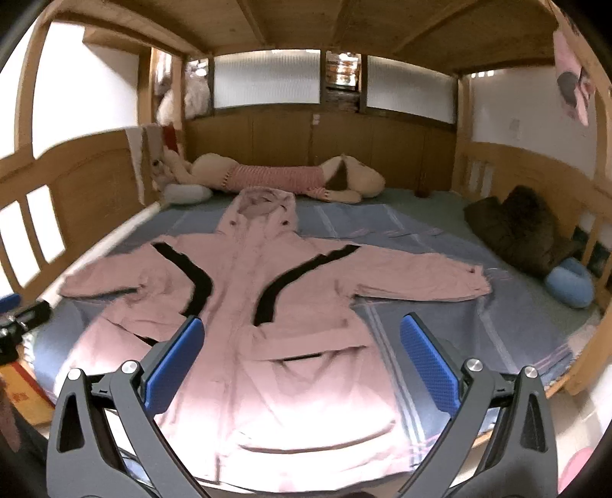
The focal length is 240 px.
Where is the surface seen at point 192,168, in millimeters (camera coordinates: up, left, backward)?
(437, 608, -1143)

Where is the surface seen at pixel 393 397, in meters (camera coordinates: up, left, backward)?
(-0.192, -0.115, -0.243)

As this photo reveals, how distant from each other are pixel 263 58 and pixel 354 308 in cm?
153.3

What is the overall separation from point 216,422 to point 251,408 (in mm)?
51

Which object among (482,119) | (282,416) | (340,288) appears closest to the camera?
(282,416)

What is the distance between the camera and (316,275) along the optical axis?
1.656ft

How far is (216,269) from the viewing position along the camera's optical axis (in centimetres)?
52.3

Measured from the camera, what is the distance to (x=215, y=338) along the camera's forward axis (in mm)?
353

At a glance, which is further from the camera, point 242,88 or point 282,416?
point 242,88

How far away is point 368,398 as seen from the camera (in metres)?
0.236

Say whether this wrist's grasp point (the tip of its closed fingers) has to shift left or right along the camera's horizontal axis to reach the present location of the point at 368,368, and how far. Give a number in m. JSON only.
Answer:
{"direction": "right", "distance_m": 0.087}

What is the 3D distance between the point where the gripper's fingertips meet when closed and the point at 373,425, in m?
0.196

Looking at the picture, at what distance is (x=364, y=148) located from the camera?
1.354 metres

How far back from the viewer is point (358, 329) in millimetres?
338

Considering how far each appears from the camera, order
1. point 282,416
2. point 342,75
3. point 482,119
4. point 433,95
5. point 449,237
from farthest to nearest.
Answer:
point 342,75, point 433,95, point 482,119, point 449,237, point 282,416

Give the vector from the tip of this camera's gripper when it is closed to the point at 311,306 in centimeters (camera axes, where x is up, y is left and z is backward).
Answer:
(-7.0, -1.4, -29.4)

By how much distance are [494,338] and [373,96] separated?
1.447m

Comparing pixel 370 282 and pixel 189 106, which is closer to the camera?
pixel 370 282

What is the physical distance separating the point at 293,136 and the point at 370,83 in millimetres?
617

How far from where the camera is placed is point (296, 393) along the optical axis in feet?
0.831

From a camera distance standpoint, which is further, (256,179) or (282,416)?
(256,179)

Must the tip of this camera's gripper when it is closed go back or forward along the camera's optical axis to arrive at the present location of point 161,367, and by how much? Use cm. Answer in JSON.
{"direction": "back", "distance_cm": 6.3}

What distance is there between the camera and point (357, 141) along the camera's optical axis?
4.388 ft

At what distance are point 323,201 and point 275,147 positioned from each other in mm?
534

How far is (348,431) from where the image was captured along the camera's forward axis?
0.647 feet

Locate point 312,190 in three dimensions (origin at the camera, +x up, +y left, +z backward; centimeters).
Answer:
(28.3, -4.3, -114.2)

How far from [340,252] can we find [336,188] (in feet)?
1.950
